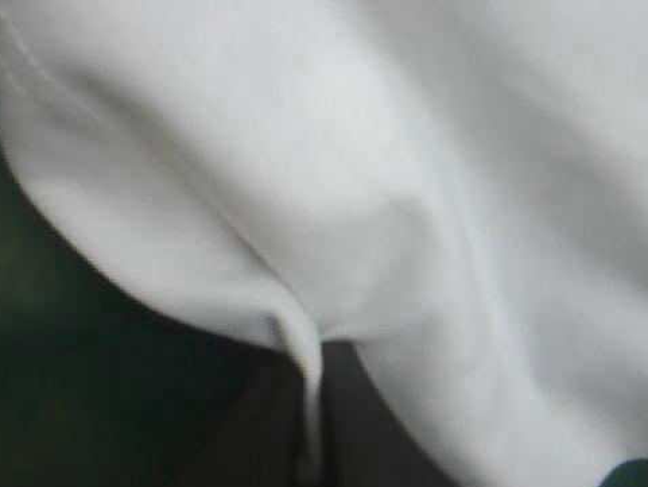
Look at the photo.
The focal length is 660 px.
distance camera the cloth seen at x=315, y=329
4.6 inches
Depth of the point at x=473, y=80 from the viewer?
4.6 inches
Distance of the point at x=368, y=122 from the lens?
4.5 inches
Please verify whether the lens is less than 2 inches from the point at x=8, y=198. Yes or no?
no
